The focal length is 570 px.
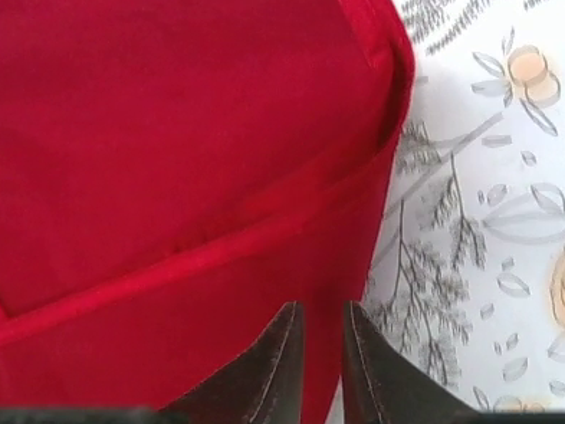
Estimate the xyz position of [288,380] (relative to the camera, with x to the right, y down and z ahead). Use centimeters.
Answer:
(0.1, 2.9, 9.7)

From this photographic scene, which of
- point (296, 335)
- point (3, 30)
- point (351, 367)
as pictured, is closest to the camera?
point (351, 367)

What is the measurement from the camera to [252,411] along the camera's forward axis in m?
0.077

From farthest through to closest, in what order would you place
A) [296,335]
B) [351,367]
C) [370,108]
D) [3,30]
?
[3,30] > [370,108] > [296,335] > [351,367]

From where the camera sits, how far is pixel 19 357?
8.21 inches

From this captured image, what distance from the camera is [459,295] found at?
0.173m

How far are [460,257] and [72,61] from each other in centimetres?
13.8

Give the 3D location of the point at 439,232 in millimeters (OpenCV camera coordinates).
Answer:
(49, 6, 172)

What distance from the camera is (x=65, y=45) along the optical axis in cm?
18.8

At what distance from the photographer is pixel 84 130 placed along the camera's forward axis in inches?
7.53

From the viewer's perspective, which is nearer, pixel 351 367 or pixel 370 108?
pixel 351 367

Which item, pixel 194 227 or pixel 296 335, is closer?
pixel 296 335

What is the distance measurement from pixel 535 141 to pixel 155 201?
0.395ft

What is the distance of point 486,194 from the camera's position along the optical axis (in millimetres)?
167

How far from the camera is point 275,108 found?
6.94 inches

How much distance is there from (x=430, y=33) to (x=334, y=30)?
0.093ft

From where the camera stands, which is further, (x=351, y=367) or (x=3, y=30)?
(x=3, y=30)

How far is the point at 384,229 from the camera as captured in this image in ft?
0.577

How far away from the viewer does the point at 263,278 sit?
0.178 metres

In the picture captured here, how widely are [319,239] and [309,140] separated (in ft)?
0.101

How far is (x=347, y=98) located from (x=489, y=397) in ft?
0.346

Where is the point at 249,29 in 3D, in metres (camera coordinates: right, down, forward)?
(-0.010, -0.055, 0.174)
